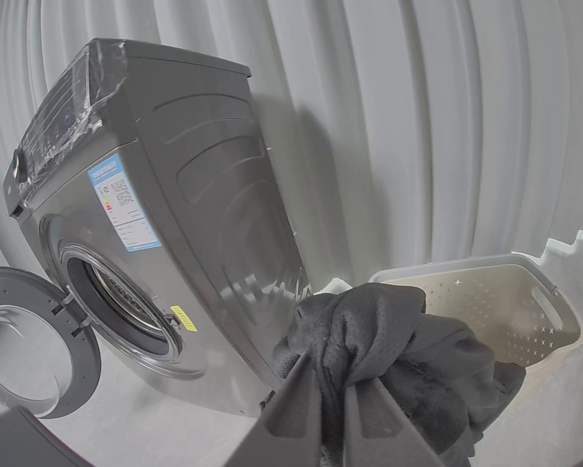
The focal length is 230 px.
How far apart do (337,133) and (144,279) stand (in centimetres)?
59.3

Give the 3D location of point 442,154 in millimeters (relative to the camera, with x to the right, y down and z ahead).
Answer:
(483, -261, 617)

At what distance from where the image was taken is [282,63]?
0.619 m

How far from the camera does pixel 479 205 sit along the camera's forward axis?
26.45 inches

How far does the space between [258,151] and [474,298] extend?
63.2 centimetres

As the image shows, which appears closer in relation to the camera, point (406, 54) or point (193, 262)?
point (193, 262)

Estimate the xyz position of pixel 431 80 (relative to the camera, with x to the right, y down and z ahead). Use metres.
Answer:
(0.406, -0.467, 0.525)

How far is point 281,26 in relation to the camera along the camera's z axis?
1.794 feet

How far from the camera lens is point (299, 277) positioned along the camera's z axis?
2.199 feet

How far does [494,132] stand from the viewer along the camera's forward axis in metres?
0.527

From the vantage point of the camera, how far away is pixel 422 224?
715 millimetres

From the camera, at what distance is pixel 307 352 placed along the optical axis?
0.264ft

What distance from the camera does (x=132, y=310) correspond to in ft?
1.898

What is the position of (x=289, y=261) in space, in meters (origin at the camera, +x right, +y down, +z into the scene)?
(-0.005, 0.074, 0.606)

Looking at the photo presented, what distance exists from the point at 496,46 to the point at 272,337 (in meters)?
1.012

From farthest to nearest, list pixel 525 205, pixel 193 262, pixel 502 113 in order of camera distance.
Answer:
1. pixel 525 205
2. pixel 502 113
3. pixel 193 262

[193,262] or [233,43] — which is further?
[233,43]

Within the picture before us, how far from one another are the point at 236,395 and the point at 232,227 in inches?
15.87

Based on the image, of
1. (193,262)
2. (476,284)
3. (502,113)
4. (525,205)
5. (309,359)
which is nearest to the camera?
(309,359)

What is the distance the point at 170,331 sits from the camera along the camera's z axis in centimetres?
38.1

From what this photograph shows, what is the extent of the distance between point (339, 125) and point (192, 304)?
0.593m

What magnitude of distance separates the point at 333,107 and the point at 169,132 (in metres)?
0.486

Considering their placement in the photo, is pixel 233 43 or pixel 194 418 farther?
pixel 194 418
